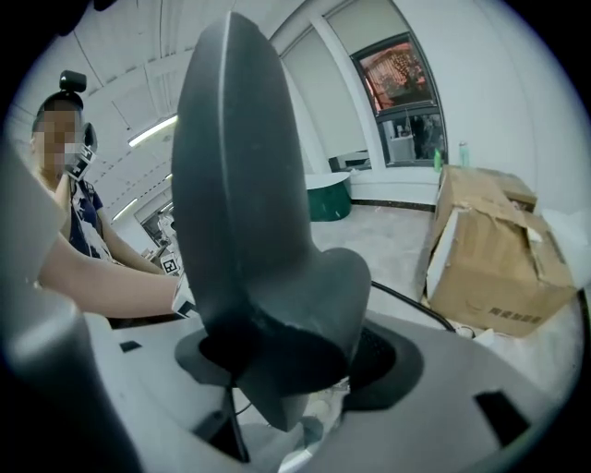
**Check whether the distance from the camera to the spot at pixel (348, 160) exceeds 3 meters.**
no

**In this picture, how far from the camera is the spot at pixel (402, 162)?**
roughly 1.35 meters

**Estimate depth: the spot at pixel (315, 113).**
roughly 1.59 meters

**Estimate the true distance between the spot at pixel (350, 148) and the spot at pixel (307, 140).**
roughly 0.68 meters

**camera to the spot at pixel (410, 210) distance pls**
roughly 1.38 meters

